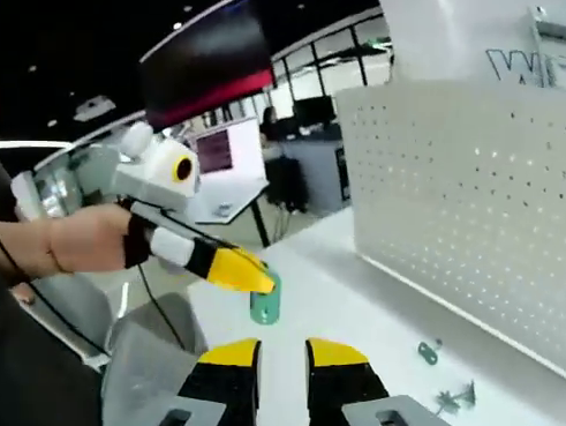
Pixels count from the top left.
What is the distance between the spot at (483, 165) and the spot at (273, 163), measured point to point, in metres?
2.694 metres
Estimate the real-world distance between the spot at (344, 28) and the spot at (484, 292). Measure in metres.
4.399 metres
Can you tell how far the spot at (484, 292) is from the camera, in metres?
0.273 metres
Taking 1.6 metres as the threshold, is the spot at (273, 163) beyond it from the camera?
yep
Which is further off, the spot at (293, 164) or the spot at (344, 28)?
the spot at (344, 28)
